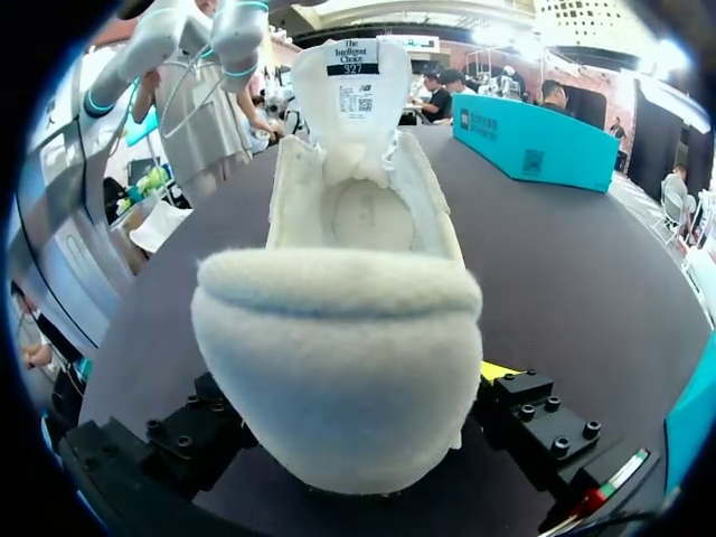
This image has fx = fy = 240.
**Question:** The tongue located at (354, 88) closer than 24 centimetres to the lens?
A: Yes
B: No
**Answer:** A: Yes

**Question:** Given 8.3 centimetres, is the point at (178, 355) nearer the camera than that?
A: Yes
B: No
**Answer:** B: No

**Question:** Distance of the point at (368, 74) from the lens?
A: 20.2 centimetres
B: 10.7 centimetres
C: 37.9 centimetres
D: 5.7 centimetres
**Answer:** B: 10.7 centimetres

